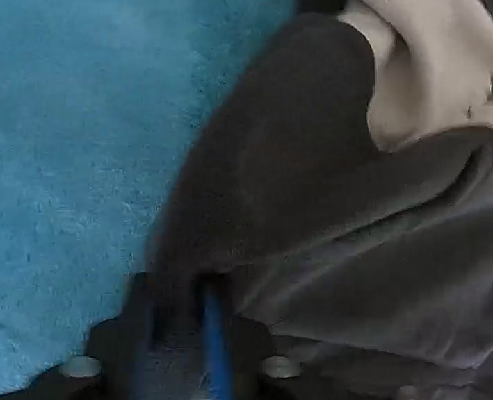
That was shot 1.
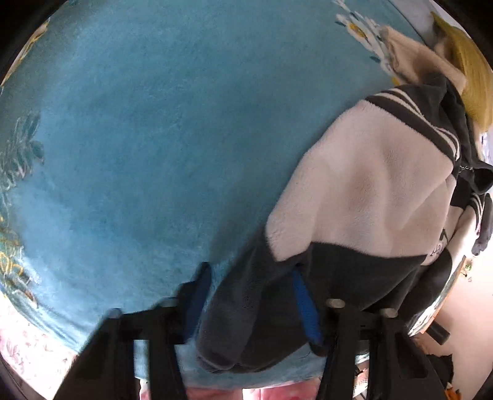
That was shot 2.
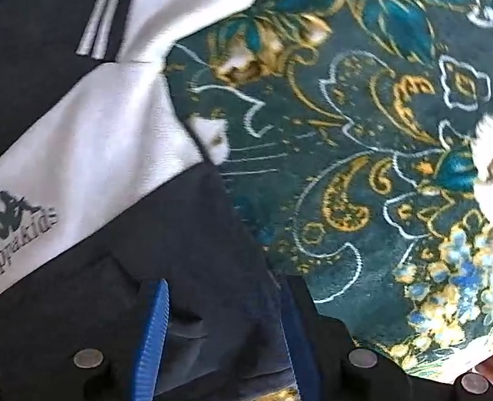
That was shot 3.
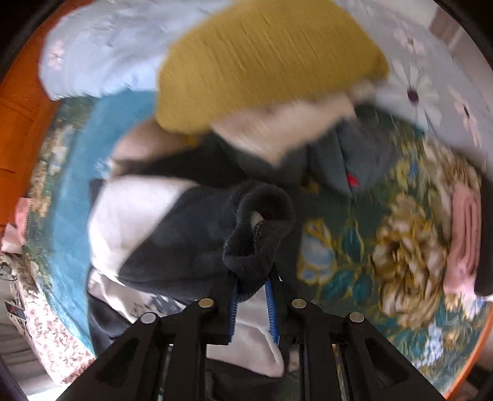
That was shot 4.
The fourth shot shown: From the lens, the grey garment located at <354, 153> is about 206 mm away.
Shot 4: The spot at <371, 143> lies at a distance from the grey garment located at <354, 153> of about 34 mm.
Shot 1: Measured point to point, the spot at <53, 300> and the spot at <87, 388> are 88 mm apart.
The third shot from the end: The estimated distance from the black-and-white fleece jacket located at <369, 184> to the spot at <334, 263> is 58 mm.
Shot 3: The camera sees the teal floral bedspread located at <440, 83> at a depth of 290 mm.
